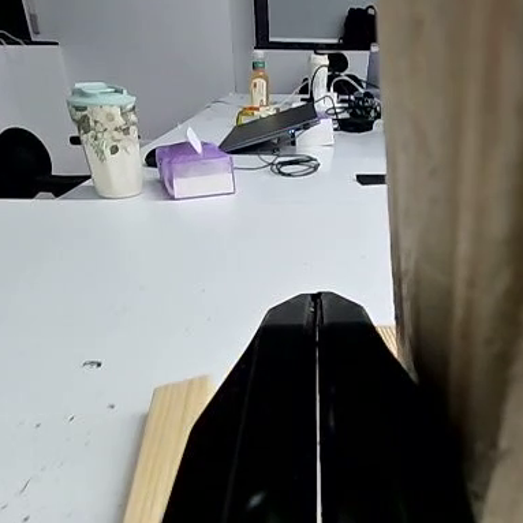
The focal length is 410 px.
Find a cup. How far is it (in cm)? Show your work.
Position in the image: (99, 107)
Edges: (100, 82), (109, 196)
Size in pixels = √((109 − 100)² + (196 − 82)²) = 114 px
Physical size ≈ 15.5 cm
Depth = focal length × physical size / size in pixels = 410 × 15.5 / 114 = 55.7 cm
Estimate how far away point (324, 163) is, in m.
0.804
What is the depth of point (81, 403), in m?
0.259
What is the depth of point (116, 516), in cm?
19.8
